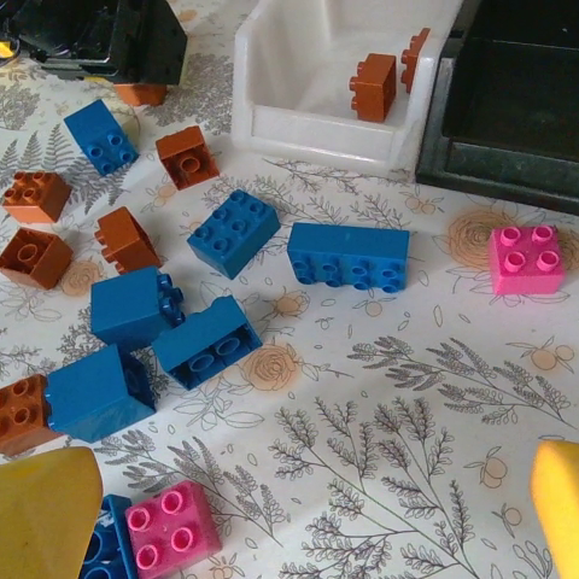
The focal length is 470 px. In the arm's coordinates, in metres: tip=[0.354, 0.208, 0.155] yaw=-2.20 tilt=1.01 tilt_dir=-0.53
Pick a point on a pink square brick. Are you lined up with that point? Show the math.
Pink square brick: at (174, 533)
Where the gripper would land if it went straight down: (363, 532)
Offset right in the picture ≈ -0.078 m
Offset up in the picture ≈ -0.001 m
Picture right, in the arm's axes = (cos(yaw), sin(yaw)) = (cos(-2.20), sin(-2.20)) = (-0.589, -0.808)
Picture up, in the arm's axes = (-sin(yaw), cos(yaw)) = (0.808, -0.589)
Move = offset right × picture right + offset up × picture up = -0.078 × (-0.589, -0.808) + (-0.001) × (0.808, -0.589) = (0.045, 0.064) m
Goal = tip + move = (0.354, 0.208) + (0.045, 0.064) = (0.399, 0.272) m
Length of the move = √(0.045² + 0.064²) = 0.078 m
Lined up (within 0.02 m)? 0.078 ≥ 0.02, so no
